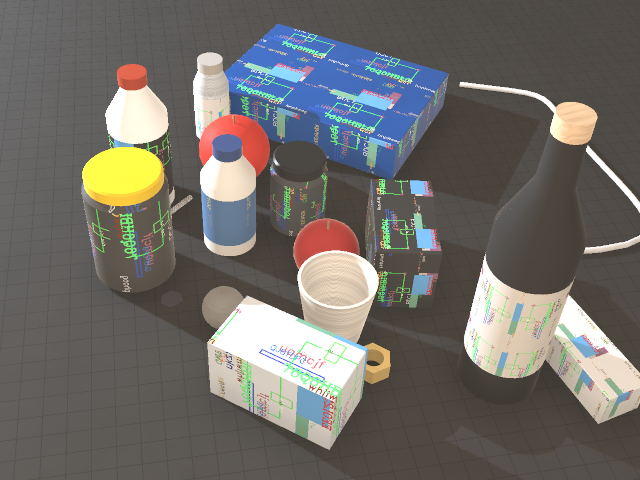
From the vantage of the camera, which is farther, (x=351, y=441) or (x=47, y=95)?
(x=47, y=95)

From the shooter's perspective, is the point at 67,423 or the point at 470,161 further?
the point at 470,161

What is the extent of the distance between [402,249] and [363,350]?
0.130 meters

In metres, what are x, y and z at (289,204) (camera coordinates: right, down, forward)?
(-0.033, -0.038, 0.904)

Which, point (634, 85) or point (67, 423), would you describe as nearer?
point (67, 423)

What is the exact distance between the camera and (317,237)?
33.60 inches

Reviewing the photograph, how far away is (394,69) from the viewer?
1.110m

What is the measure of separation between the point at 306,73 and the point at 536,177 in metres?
0.507

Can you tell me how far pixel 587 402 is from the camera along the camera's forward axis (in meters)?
0.784

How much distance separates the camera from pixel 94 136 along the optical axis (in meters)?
1.059

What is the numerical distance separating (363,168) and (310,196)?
0.154 meters

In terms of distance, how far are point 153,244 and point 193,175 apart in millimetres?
201

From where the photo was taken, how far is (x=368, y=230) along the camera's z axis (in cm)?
90.6

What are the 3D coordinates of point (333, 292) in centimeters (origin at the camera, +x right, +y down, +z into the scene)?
(1.4, 5.3, 84.5)

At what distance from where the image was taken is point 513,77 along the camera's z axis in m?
1.209

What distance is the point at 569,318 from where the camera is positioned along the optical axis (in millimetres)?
820

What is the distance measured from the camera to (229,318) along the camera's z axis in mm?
754

